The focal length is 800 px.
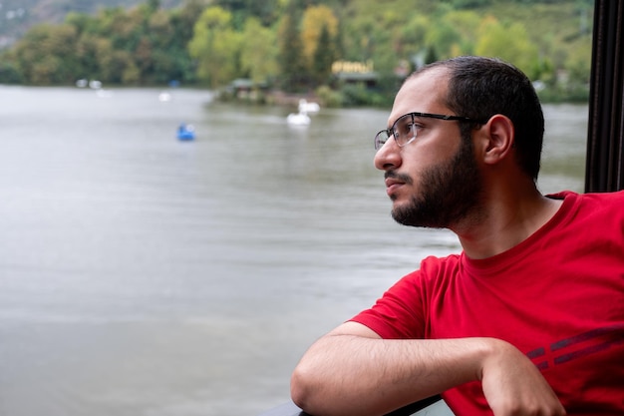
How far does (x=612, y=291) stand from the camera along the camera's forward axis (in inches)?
24.8

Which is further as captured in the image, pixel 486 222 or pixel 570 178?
pixel 570 178

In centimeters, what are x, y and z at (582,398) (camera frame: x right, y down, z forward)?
(21, 15, 61)

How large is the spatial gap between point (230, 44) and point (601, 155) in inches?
1282

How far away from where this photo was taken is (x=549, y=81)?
24594 mm

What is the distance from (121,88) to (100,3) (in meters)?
3.86

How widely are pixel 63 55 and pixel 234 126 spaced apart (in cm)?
1262

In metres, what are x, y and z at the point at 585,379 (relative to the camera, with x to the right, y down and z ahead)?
(0.21, 0.13, 0.61)

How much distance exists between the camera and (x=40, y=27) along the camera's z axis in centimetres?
3172

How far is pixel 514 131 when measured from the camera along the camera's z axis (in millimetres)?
680

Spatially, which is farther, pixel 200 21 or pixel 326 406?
pixel 200 21

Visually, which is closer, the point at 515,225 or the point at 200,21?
the point at 515,225

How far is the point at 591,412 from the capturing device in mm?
620

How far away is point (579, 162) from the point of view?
54.8 ft

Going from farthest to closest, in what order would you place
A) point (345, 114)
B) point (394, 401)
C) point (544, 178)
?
point (345, 114) → point (544, 178) → point (394, 401)

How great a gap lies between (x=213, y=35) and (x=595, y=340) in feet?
111

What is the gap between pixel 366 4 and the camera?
33.2 metres

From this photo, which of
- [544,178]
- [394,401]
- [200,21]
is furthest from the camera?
[200,21]

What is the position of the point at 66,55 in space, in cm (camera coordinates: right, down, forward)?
(-1007, -625, 3269)

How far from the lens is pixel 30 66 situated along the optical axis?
33.1m

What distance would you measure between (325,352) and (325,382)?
0.10 ft

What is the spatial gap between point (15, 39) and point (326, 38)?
43.4 feet

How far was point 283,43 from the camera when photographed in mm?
29031
